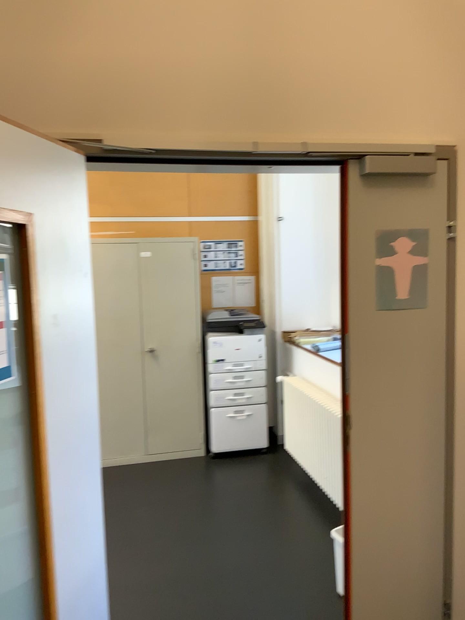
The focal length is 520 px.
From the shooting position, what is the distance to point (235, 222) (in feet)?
16.2

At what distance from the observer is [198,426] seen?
4.49 m

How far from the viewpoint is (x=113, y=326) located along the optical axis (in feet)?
14.0

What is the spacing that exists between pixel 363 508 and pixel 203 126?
1532 mm

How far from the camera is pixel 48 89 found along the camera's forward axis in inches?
65.0

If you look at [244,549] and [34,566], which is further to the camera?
[244,549]

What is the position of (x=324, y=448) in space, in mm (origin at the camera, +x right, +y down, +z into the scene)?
(631, 982, 3506)

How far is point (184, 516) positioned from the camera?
3.33 meters

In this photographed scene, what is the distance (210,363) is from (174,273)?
2.66 ft

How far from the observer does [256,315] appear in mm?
4980

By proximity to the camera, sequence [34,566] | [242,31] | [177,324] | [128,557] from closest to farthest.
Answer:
[34,566]
[242,31]
[128,557]
[177,324]

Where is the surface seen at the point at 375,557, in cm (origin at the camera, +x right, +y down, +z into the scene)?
(56, 98, 200)

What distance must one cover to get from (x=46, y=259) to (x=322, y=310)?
3.58 metres

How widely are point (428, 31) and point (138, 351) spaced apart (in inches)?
125

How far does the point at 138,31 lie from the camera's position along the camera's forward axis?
1.69m

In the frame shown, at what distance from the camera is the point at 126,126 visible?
1.71 meters

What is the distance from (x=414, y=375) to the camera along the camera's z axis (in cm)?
197

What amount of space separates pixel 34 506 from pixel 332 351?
2881mm

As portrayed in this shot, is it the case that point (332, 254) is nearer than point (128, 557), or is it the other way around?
point (128, 557)

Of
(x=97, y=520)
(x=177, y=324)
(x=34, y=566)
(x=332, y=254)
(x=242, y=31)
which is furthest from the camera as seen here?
(x=332, y=254)

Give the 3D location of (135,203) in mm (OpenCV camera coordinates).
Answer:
(-877, -913, 4734)

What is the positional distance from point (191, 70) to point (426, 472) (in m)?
1.71

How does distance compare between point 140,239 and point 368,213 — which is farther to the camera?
point 140,239
